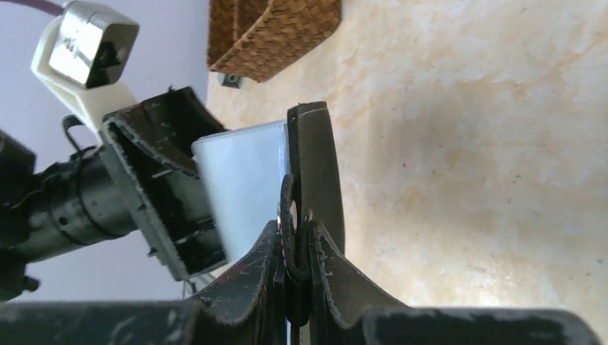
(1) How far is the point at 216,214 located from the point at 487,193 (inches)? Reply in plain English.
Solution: It's about 6.7 inches.
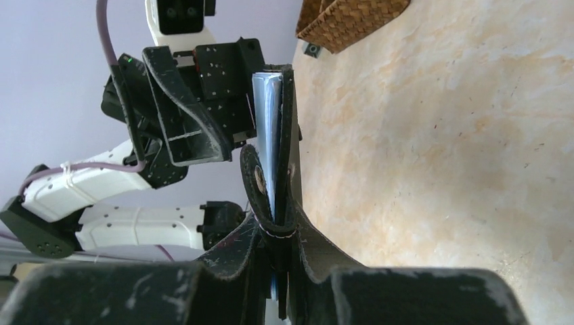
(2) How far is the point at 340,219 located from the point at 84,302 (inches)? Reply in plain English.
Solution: It's about 14.9 inches.
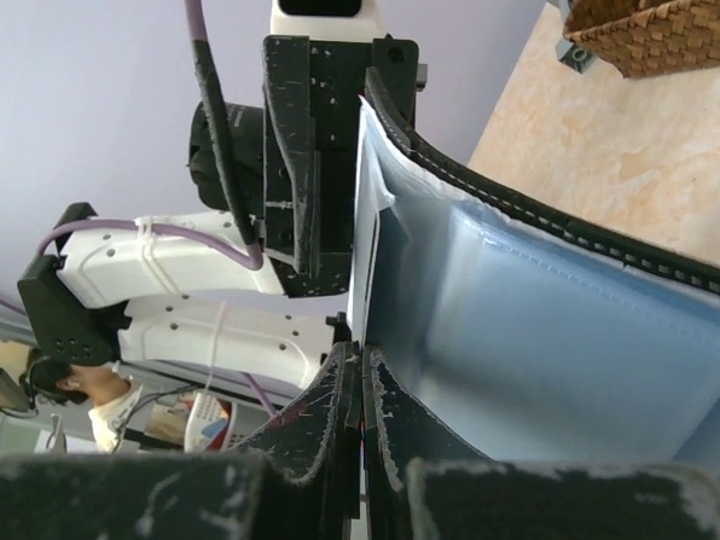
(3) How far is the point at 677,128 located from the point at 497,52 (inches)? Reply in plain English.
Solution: It's about 15.5 inches.
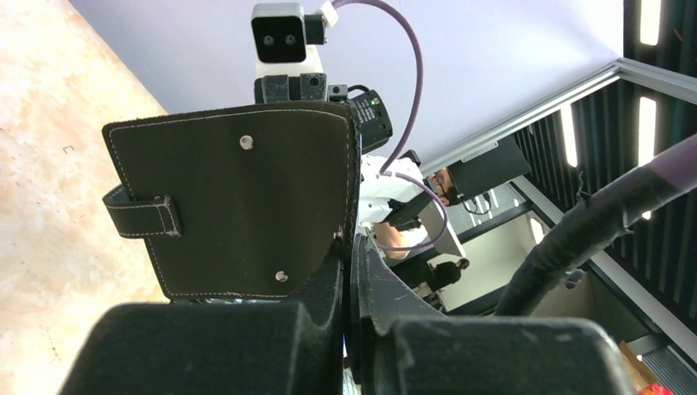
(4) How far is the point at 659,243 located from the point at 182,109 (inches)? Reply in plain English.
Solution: It's about 150.6 inches.
